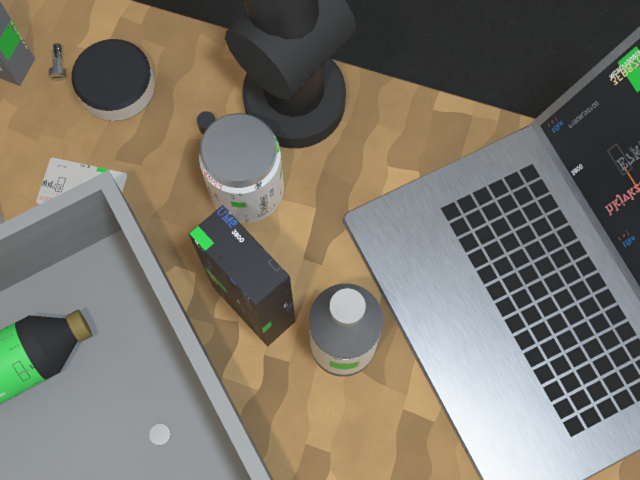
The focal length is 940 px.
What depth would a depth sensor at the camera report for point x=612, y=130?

roughly 36.7 inches

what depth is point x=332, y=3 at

roughly 33.5 inches

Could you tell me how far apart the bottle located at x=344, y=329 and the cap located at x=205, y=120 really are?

roughly 12.6 inches

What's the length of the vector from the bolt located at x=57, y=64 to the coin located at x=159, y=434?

roughly 16.5 inches

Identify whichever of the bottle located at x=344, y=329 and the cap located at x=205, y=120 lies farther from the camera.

the cap

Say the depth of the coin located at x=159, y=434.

roughly 36.2 inches

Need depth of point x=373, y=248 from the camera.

roughly 38.1 inches

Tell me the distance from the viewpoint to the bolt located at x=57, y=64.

roughly 40.4 inches

